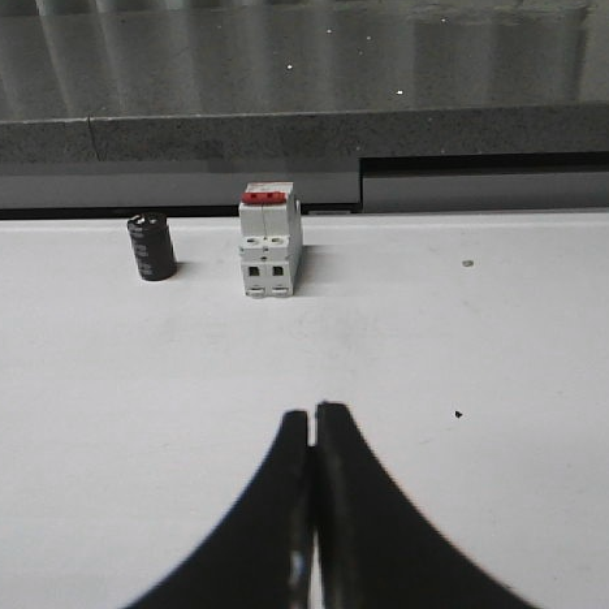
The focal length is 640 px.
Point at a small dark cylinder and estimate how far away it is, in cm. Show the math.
Location: (148, 230)
Endpoints: (145, 214), (159, 280)
Apparent size = √((159 - 145)² + (280 - 214)²) = 67 px
Actual size ≈ 5.2 cm
Depth = focal length · actual size / apparent size = 640 · 5.2 / 67 = 49.7 cm
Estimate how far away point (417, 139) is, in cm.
52.2
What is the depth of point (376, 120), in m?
0.517
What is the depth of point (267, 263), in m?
0.454
